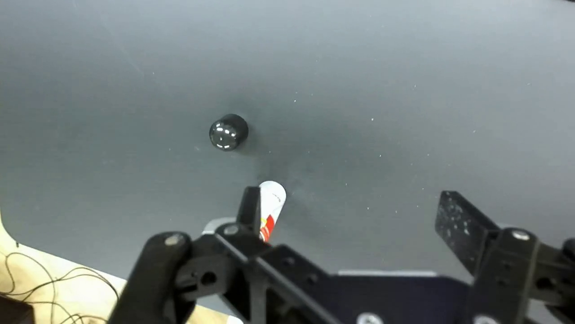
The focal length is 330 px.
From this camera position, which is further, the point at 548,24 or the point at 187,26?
the point at 187,26

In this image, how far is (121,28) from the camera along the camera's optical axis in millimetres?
525

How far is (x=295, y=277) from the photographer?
0.085 meters

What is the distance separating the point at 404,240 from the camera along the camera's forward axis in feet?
1.864

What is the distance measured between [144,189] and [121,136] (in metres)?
0.107

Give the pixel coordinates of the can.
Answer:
(272,198)

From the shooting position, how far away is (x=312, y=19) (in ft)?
1.534

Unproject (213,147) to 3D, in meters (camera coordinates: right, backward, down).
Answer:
(-0.132, -0.569, -0.027)

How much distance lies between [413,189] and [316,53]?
0.262m

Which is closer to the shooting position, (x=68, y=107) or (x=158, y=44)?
(x=158, y=44)

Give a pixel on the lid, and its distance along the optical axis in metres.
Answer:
(228, 132), 0.504 metres

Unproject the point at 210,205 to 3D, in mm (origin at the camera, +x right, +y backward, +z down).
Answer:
(-148, -614, 79)

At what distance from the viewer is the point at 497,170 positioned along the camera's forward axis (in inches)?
19.54

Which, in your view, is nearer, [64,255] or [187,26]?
[187,26]

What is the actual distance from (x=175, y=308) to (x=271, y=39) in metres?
0.459

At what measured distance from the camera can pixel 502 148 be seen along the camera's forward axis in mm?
483

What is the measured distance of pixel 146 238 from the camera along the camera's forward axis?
0.674 metres

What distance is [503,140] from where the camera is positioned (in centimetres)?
47.9

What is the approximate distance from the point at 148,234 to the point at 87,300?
2003 mm
